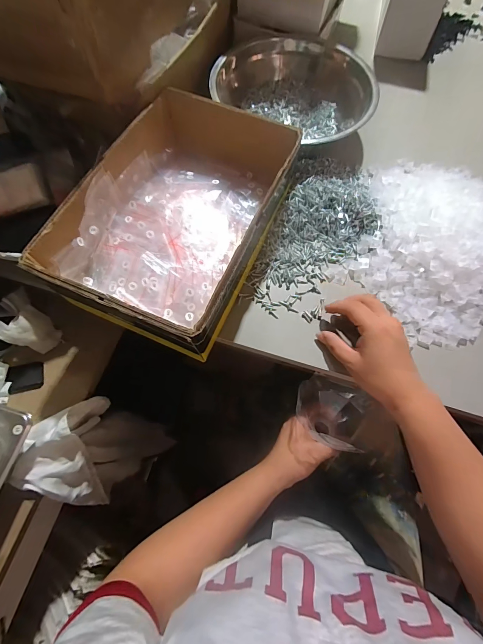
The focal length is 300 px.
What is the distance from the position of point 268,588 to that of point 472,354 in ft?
1.491

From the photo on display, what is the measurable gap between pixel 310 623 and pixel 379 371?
217mm

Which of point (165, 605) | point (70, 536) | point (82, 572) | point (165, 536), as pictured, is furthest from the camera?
point (70, 536)

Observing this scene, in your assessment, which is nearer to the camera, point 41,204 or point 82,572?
point 41,204

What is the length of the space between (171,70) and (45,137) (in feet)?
0.664

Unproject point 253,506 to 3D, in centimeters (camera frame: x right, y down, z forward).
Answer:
(1.5, 22.3, 37.5)

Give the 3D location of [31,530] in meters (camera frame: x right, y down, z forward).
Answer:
(-0.276, 0.273, 0.408)

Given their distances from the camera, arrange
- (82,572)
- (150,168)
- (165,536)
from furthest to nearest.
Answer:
(82,572)
(150,168)
(165,536)

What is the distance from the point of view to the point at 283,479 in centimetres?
38.5

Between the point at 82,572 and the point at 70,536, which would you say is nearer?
the point at 82,572

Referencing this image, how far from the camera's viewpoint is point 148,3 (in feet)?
1.156

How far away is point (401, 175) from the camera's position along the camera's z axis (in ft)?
1.498

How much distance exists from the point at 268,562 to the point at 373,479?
242 mm

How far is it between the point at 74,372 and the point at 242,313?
25.9cm

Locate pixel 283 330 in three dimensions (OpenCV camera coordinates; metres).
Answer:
(0.055, 0.010, 0.386)

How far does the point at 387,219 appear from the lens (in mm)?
414

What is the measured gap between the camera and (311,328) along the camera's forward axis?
1.262ft

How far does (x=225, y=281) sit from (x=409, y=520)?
463mm

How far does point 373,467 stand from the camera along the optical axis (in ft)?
1.549

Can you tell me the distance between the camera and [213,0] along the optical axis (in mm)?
437

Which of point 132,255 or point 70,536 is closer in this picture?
point 132,255

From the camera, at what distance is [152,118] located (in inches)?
15.48

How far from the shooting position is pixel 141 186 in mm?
417
